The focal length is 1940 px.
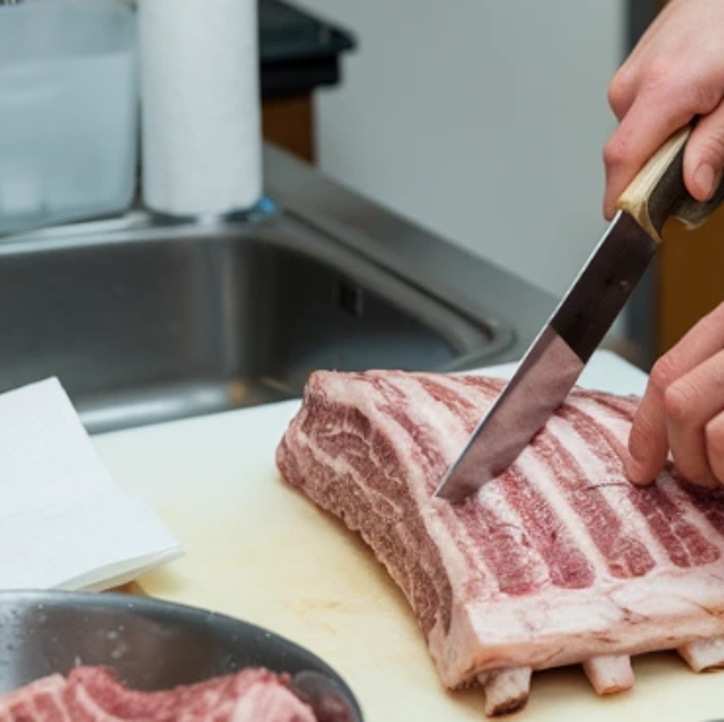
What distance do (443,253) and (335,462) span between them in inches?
23.0

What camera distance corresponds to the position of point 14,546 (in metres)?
1.25

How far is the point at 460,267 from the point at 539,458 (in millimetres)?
590

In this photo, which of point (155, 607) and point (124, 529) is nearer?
point (155, 607)

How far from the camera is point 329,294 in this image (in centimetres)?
193

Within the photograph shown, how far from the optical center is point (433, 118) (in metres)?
3.18

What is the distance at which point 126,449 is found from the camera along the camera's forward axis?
59.8 inches

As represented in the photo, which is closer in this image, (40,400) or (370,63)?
(40,400)

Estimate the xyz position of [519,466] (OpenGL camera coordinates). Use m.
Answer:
(0.11, -0.07, -1.33)

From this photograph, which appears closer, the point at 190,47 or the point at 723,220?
the point at 190,47

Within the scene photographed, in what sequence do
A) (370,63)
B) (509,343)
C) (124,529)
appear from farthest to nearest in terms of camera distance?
(370,63) > (509,343) > (124,529)

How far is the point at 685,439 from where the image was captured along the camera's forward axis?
1233 millimetres

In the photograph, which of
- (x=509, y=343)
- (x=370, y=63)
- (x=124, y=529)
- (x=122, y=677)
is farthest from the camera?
(x=370, y=63)

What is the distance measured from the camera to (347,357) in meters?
1.91

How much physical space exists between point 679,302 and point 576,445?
2140 mm

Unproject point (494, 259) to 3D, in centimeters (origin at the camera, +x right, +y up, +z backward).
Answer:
(23, 17, -331)

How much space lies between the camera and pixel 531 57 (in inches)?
127

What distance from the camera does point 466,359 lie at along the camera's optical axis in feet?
5.37

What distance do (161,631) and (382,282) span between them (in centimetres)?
89

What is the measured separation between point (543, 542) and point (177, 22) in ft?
2.76

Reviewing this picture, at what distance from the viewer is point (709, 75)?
4.65 feet

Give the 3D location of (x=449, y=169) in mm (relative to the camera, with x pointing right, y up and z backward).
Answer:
(144, 318, -3222)

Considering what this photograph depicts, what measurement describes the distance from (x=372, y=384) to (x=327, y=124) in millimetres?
1707
